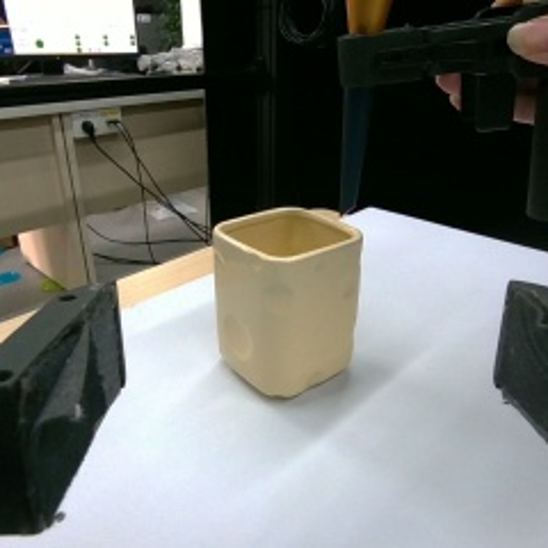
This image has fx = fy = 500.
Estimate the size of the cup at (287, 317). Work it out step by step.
Real span ~ 13.8 cm
Edges: (287, 208), (287, 396)
Span in pixels = 396 - 208 = 188 px
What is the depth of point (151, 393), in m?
0.355
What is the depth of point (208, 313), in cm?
45.8
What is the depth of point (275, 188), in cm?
146.3
